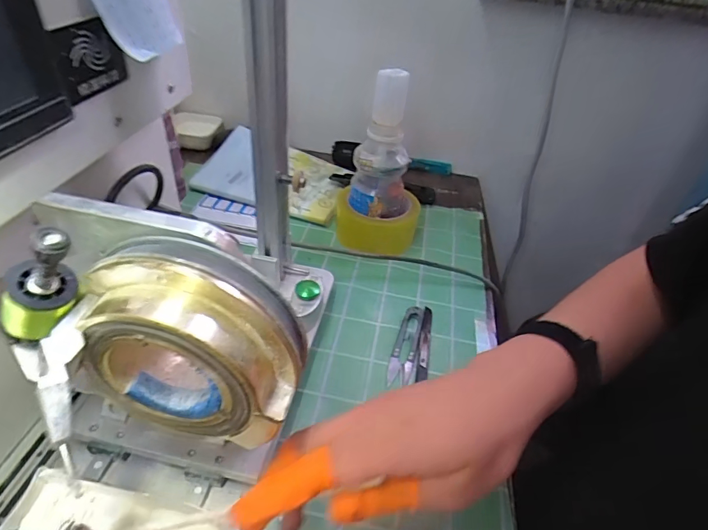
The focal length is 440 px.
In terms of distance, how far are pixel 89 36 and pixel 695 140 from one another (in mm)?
771

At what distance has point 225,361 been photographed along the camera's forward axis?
0.636 ft

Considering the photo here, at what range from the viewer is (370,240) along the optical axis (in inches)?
20.27

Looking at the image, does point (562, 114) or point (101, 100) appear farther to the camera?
point (562, 114)

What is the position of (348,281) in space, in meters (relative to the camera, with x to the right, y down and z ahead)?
(-0.007, 0.019, 0.497)

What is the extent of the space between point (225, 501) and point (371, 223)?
31.4cm

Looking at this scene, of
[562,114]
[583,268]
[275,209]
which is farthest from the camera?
[583,268]

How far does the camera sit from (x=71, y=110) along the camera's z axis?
248mm

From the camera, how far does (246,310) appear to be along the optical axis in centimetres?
20.2

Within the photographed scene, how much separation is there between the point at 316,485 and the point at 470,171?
57.1 centimetres

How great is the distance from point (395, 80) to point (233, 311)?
32.9 centimetres

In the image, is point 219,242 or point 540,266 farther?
point 540,266

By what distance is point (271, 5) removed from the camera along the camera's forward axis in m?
0.306

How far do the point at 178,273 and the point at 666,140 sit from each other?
735mm

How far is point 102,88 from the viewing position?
0.275 metres

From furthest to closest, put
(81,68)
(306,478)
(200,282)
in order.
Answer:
(81,68), (306,478), (200,282)

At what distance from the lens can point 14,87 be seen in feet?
0.706

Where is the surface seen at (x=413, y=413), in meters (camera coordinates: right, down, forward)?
(0.033, 0.082, 0.241)

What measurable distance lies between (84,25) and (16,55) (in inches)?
2.12

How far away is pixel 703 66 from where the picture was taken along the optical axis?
59.2 centimetres

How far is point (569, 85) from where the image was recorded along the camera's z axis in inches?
23.45

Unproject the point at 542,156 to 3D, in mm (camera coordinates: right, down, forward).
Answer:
(287, -165, 668)

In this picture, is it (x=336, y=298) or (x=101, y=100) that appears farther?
(x=336, y=298)
